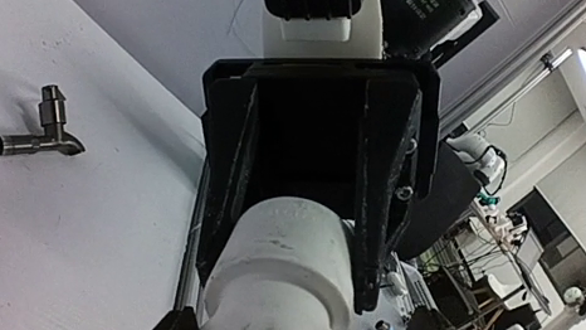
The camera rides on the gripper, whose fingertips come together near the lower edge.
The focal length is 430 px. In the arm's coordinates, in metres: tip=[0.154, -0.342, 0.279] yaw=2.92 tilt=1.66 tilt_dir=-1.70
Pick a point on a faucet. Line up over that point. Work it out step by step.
Faucet: pixel (37, 141)
Going straight down, the gripper lands: below the image
Offset right in the image ≈ -0.141 m
Offset up in the image ≈ 0.270 m
Image right, in the arm's axes = (cos(yaw), sin(yaw)) = (cos(2.92), sin(2.92)) = (-0.976, 0.220)
Image up, in the arm's axes = (-sin(yaw), cos(yaw)) = (-0.220, -0.976)
Move = offset right × image right + offset up × image up = -0.141 × (-0.976, 0.220) + 0.270 × (-0.220, -0.976) = (0.078, -0.295) m
Target = tip + move = (0.154, -0.342) + (0.078, -0.295) = (0.232, -0.637) m
Length of the move = √(0.078² + (-0.295)²) = 0.305 m
Already lined up (within 0.02 m)? 0.305 ≥ 0.02, so no
